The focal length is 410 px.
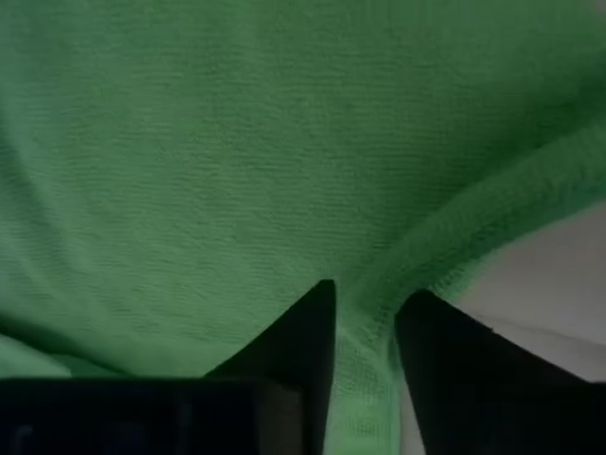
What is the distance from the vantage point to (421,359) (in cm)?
8.5

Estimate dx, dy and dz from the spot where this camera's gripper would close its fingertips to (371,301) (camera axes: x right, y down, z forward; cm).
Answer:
(0.1, 0.2, 1.2)

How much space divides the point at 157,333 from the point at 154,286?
2.6cm

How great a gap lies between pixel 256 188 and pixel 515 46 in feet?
0.247

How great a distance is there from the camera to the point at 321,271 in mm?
130

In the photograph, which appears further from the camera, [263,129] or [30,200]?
[30,200]

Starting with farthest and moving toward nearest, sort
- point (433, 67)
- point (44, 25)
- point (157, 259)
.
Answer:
point (157, 259), point (44, 25), point (433, 67)

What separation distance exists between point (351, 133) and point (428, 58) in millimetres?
26

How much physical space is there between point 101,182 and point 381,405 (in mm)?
121

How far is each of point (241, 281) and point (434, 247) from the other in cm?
6.5

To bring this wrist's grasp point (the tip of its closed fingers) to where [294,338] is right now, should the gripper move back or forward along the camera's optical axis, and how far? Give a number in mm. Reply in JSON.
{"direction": "back", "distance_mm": 37}

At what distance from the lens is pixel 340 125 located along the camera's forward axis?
106 mm

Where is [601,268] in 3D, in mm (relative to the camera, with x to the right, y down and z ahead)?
(80, 11, 103)

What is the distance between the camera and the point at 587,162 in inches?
3.49

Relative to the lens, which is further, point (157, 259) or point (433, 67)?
point (157, 259)

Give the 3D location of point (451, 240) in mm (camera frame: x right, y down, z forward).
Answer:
(40, 4, 106)

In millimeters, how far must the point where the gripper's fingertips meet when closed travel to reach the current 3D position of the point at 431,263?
19

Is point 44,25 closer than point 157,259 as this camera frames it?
Yes

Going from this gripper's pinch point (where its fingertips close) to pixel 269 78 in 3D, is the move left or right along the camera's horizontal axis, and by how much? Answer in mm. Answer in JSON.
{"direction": "left", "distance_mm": 28}

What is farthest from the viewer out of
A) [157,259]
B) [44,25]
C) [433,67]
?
[157,259]

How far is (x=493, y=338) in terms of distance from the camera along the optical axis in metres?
0.069

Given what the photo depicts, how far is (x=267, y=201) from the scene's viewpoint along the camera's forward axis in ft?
0.400

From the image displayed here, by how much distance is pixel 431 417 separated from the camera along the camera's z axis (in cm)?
7.9

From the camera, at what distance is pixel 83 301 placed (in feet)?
0.543

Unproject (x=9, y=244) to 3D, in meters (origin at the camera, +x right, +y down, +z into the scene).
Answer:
(-0.108, 0.006, 0.160)

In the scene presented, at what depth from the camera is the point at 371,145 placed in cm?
10.7

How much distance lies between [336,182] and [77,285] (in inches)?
4.37
